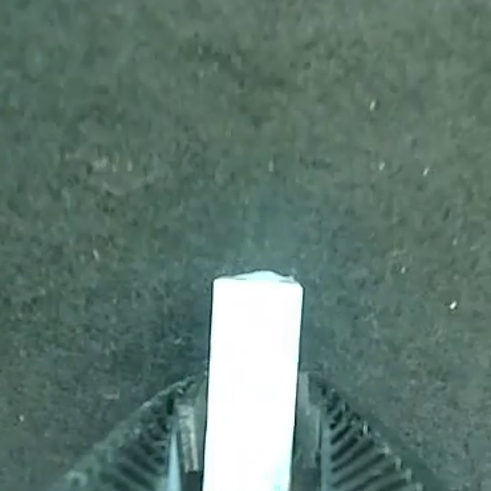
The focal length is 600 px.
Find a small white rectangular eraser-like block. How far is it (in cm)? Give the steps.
Position in the image: (252, 431)
Opposite edges: (205, 437), (292, 442)
Size in the image = √((292 − 205)² + (442 − 437)²) = 87 px
Real size ≈ 1.7 cm
Distance = focal length × real size / size in the image = 600 × 1.7 / 87 = 11.7 cm
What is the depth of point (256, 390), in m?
0.116
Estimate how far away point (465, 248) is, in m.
0.126
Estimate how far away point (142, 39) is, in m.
0.117
